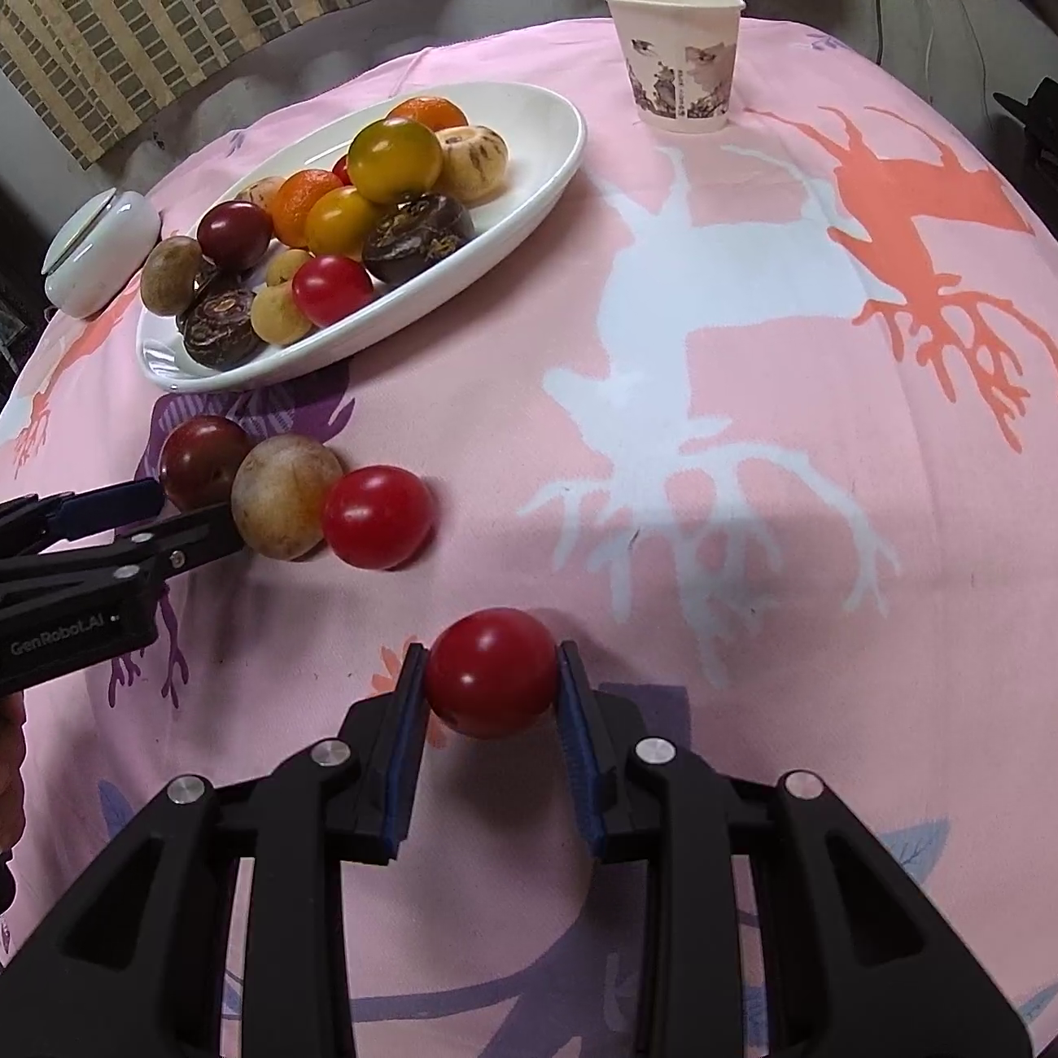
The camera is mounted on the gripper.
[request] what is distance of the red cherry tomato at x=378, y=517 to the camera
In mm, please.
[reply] 135 millimetres from the camera.
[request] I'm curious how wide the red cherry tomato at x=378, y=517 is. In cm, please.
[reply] Around 3.4 centimetres, I'd say.
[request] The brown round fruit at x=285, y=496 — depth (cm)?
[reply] 14.2 centimetres from the camera.
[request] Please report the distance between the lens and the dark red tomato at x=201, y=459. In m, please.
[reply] The dark red tomato at x=201, y=459 sits about 0.152 metres away.
